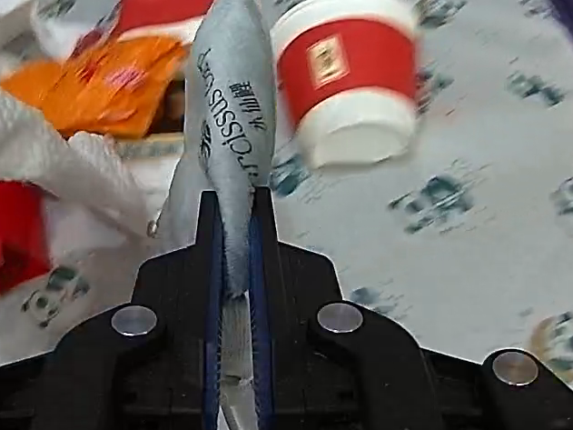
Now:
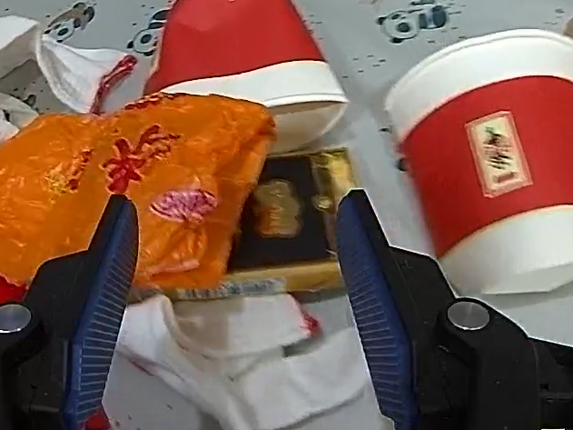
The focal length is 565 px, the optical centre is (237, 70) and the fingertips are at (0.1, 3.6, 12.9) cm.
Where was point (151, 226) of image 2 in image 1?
[101, 90]
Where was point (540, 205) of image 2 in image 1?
[351, 88]
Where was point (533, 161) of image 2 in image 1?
[350, 65]
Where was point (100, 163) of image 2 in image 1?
[72, 74]
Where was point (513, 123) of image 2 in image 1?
[338, 44]
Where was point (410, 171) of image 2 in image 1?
[279, 85]
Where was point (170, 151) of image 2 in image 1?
[117, 57]
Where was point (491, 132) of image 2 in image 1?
[322, 50]
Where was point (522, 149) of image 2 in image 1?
[342, 58]
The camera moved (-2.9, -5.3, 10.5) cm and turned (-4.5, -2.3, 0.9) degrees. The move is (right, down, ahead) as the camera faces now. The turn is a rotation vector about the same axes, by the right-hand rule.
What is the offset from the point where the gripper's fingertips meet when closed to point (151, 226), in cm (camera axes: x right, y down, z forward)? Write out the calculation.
Same point in image 1: (101, 90)
Lens distortion: small
Corrected for the turn = (101, 90) rotated by (4.5, 2.3, -0.9) degrees = (125, 48)
Parallax in y = 48 - 226 = -178 px
Pixels from centre = 48 - 70 = -22 px
Depth = (focal length * move down - pixels from centre * move ahead) / parallax = (565 * (-5.3) - (-22) * 10.5) / (-178) = (-2994.5 - (-231)) / (-178) = -2763.5 / (-178) = 15.5 cm
Right of the camera = (x - centre x) * depth / focal length = (151 - 237) * 15.5 / 565 = -2.4 cm
Down from the camera = (y - centre y) * depth / focal length = (226 - 70) * 15.5 / 565 = 4.3 cm
Offset = (right, down, depth) - fingertips = (-2.4, 4.3, 15.5) - (0.1, 3.6, 12.9) = (-2.5, 0.7, 2.6) cm
If I closed now, would that point be between the fingertips? no
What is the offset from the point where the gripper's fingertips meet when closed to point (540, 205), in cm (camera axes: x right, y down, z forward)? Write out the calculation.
Same point in image 1: (351, 88)
Lens distortion: too large to triangulate
Depth by eye ~ 14.9 cm
Right of the camera ~ 9.1 cm
Down from the camera ~ 4.0 cm
Offset = (right, down, depth) - fingertips = (9.1, 4.0, 14.9) - (0.1, 3.6, 12.9) = (9.0, 0.4, 2.0) cm
If I closed now, would that point be between the fingertips? no
